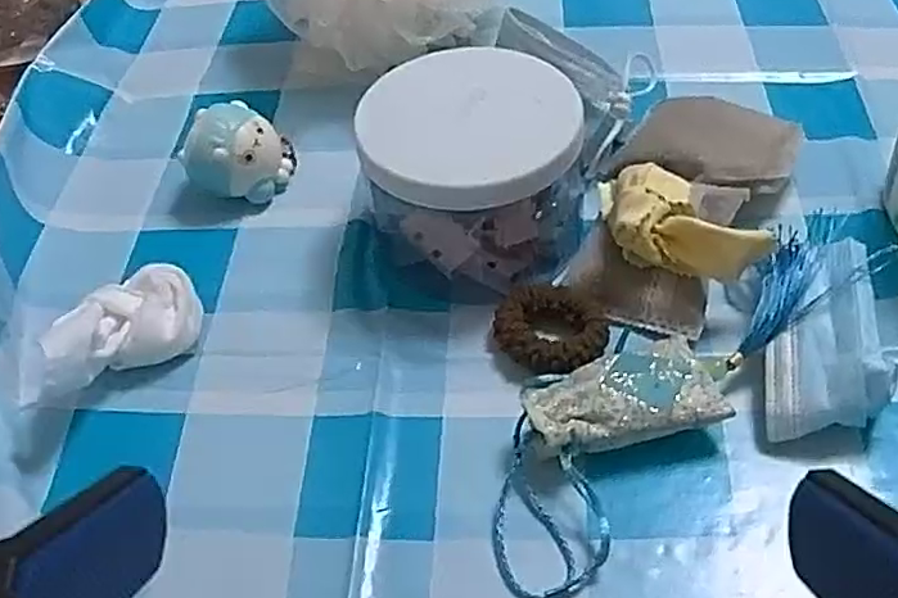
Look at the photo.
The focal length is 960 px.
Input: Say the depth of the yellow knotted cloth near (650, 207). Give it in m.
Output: approximately 0.397 m
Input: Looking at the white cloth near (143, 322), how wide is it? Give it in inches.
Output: approximately 1.3 in
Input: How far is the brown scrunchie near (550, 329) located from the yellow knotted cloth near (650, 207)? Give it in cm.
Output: approximately 6.7 cm
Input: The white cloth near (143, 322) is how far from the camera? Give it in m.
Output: approximately 0.393 m
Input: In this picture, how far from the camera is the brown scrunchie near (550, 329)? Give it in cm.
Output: approximately 40.8 cm
